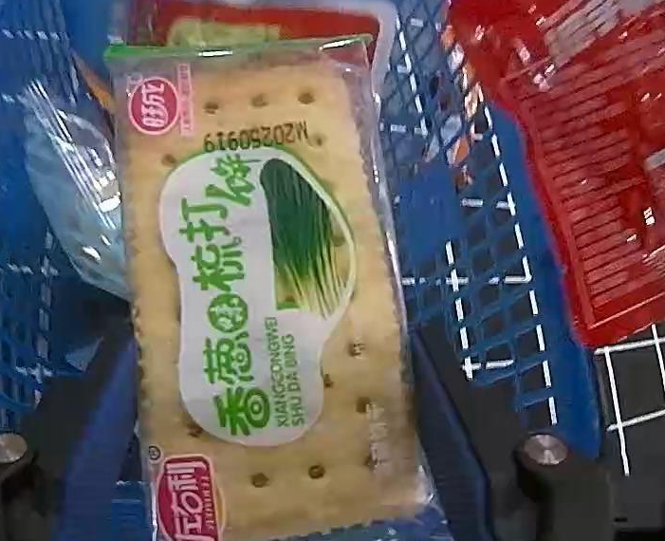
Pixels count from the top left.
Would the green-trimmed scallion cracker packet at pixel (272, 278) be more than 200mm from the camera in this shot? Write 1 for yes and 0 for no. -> 0
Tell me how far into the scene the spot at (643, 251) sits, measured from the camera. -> Close to 12.8cm.
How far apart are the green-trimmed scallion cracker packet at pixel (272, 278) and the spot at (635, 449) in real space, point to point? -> Roughly 31.3cm.
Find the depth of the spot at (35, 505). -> About 6.8cm.
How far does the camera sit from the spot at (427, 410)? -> It's roughly 10.4cm from the lens.
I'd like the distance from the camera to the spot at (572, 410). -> Close to 16.6cm.
